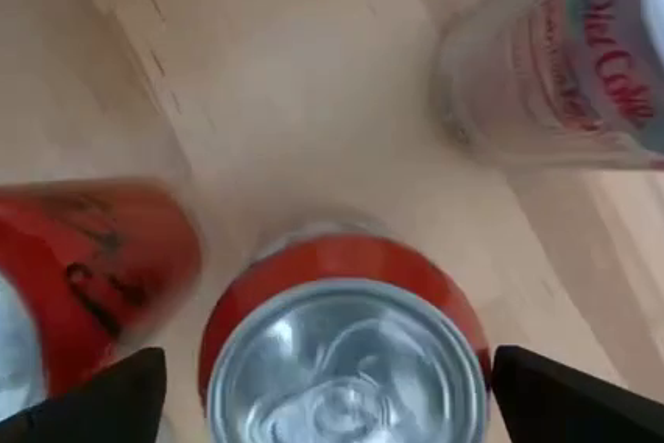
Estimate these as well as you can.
Operator: Please report the up or down distance, in the wrist camera image, between the gripper's pointing line and the silver can at pixel column 597, row 80. (in mm) Answer in a sentence.
Robot: From the hand camera's perspective, the silver can at pixel column 597, row 80 is offset from the gripper centerline by 57mm up.
Operator: how far ahead along the gripper direction is the silver can at pixel column 597, row 80
(in mm) Answer in a sentence.
Robot: The gripper's remaining advance to be level with the silver can at pixel column 597, row 80 is 9mm.
Operator: Give the vertical distance between the gripper's pointing direction and the silver-topped can at pixel column 345, row 362 in the hand-mounted camera view. (in mm) Answer in a sentence.
Robot: In the tool frame, the up-or-down offset from the tool line to the silver-topped can at pixel column 345, row 362 is 4mm up.
Operator: How far left or right of the fingertips is the silver can at pixel column 597, row 80? (in mm) Answer in a sentence.
Robot: The lateral shift required before the jaws line up with the silver can at pixel column 597, row 80 is 51mm to the right.
